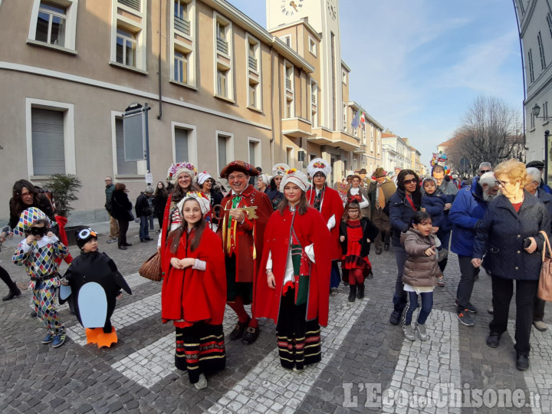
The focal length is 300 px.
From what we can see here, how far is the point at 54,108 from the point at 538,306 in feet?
45.7

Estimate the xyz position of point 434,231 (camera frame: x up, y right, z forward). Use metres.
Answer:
(-0.28, 1.80, 3.42)

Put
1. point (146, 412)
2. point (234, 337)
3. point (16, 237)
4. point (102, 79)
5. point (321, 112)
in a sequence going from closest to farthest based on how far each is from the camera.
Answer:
point (146, 412), point (234, 337), point (16, 237), point (102, 79), point (321, 112)

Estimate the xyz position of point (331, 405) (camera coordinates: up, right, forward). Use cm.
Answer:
(-161, 45, 245)

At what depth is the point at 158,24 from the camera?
1377cm

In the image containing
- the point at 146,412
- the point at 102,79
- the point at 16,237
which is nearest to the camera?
the point at 146,412

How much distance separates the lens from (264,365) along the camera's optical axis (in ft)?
9.86

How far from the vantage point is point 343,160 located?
111ft

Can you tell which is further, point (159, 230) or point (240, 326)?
point (159, 230)

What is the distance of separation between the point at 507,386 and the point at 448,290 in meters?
2.40

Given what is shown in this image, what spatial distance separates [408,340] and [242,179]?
261 centimetres

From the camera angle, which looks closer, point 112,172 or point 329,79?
point 112,172

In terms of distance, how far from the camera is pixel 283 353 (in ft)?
9.45

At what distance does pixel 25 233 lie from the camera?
142 inches

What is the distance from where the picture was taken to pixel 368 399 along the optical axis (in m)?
2.51

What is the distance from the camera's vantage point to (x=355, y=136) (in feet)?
111

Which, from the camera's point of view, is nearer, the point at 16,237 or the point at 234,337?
the point at 234,337

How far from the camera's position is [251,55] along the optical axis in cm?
1983

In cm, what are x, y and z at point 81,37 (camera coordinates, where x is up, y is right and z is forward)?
(630, -724, 1123)

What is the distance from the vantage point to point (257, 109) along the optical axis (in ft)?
64.6

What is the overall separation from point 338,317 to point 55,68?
1249 cm

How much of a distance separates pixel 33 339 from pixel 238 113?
16.4 metres

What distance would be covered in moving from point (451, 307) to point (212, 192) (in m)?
5.23
